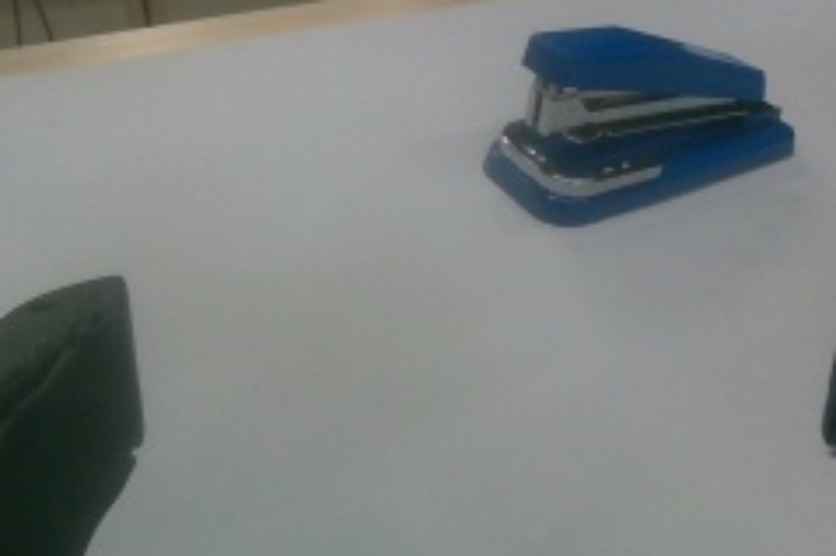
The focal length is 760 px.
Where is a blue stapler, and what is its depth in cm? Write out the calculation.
Location: (652, 120)
Edge pixels: (487, 153), (749, 66)
Size in the image = √((749 - 487)² + (153 - 66)²) = 276 px
Physical size ≈ 11.2 cm
Depth = focal length · physical size / size in the image = 760 · 11.2 / 276 = 30.8 cm
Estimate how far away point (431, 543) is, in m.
0.17
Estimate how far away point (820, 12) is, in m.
0.47
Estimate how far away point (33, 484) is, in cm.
6.7
